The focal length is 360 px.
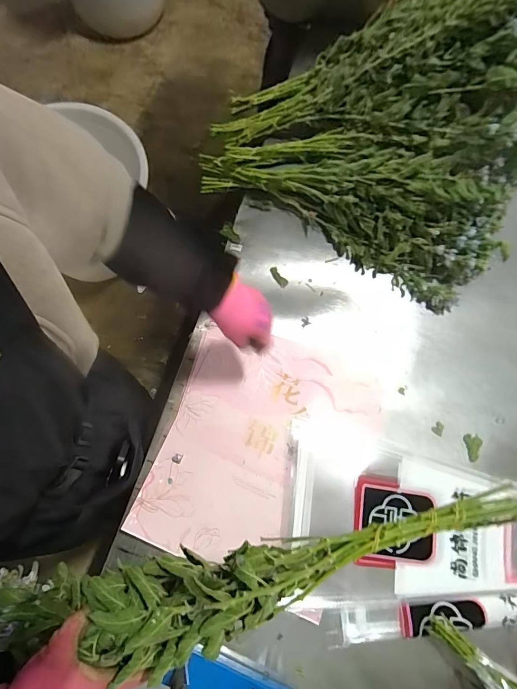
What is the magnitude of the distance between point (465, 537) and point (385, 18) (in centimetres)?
104.5

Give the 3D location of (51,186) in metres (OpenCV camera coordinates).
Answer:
(-0.155, -0.111, 0.274)

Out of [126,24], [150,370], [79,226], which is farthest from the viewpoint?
[126,24]

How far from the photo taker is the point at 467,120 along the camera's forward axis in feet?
2.52

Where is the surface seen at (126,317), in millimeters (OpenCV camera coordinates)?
(-566, -91, 1510)

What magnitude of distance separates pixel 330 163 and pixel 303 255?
6.54 inches

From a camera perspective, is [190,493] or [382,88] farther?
[382,88]

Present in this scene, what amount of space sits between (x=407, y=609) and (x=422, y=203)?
2.295 ft

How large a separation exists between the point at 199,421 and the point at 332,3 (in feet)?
3.46

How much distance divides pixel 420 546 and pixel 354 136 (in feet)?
2.48

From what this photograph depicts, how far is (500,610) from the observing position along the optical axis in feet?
1.85

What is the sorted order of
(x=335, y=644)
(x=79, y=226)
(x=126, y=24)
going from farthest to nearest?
(x=126, y=24) > (x=335, y=644) > (x=79, y=226)

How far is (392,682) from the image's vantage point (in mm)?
560

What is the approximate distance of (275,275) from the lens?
757 mm

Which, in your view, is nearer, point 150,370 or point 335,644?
point 335,644

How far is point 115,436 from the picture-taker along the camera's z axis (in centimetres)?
46.9

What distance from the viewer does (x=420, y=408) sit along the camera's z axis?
0.68 meters

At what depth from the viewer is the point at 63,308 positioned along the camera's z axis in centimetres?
26.8

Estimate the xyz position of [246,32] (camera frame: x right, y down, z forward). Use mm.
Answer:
(-92, -1546, 2159)

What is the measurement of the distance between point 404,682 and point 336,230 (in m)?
0.83

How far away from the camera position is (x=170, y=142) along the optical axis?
191.2 centimetres

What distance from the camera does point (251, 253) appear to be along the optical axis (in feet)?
2.54

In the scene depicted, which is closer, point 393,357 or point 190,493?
point 190,493
